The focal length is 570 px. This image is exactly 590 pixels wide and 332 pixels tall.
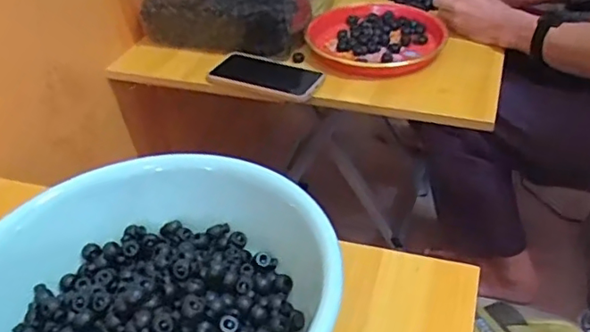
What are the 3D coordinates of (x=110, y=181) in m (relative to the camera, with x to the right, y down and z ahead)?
(-0.170, 0.015, 0.532)

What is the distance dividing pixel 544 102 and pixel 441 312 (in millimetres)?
479

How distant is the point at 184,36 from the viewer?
0.929 metres

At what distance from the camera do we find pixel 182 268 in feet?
1.635

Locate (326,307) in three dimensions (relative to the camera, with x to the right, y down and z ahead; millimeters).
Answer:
(23, 103, 407)

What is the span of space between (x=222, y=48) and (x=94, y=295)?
0.513 m

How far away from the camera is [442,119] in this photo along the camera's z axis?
2.487 ft

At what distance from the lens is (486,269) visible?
1.097m

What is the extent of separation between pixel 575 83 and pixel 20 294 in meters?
0.781

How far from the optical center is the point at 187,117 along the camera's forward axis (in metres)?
1.255

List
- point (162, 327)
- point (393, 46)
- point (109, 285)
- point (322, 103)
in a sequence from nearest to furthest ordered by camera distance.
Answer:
point (162, 327), point (109, 285), point (322, 103), point (393, 46)

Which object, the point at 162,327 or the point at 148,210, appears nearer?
the point at 162,327

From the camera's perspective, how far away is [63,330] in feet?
1.555

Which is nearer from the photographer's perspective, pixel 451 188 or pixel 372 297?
pixel 372 297

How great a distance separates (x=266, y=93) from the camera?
815 mm

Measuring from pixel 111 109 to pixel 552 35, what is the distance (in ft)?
2.216

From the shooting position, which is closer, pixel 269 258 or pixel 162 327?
pixel 162 327

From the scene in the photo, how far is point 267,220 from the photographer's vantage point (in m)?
0.539

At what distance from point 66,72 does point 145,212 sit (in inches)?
14.86

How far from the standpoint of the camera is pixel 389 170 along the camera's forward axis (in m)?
1.352

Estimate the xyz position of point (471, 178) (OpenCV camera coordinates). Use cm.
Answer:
(30.5, 2.1, 95.9)

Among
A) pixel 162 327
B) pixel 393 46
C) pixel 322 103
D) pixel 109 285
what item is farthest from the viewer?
pixel 393 46

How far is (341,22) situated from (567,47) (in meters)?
0.359
